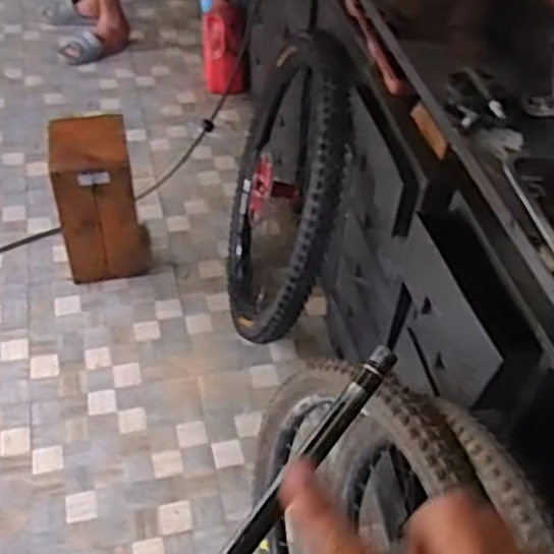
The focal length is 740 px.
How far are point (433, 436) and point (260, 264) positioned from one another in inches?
40.41

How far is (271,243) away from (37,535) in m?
0.890

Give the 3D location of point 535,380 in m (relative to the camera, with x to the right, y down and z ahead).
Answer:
(0.356, 0.143, 1.022)

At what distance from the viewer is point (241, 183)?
2045 millimetres

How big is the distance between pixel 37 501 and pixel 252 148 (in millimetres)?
1046

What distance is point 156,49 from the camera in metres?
2.830

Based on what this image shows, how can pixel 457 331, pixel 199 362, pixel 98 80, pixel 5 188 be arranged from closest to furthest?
pixel 457 331 < pixel 199 362 < pixel 5 188 < pixel 98 80

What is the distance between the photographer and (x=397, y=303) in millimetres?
1438

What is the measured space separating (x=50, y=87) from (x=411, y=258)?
1.829 metres

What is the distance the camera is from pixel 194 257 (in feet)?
6.977

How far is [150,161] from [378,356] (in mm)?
2216

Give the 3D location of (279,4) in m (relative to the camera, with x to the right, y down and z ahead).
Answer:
(0.007, -0.753, 2.076)

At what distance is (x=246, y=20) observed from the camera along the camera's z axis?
8.439ft

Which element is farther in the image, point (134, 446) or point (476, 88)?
point (134, 446)

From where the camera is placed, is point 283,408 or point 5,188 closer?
point 283,408

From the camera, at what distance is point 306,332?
1986 mm

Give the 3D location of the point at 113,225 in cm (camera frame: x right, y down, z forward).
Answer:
(-41.8, -13.1, 190.2)

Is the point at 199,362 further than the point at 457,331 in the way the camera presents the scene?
Yes

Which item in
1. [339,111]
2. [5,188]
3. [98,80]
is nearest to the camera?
[339,111]

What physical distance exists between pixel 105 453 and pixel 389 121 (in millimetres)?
956

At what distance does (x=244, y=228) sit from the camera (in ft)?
6.646

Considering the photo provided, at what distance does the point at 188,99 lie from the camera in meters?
2.626

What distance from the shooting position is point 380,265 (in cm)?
148.1
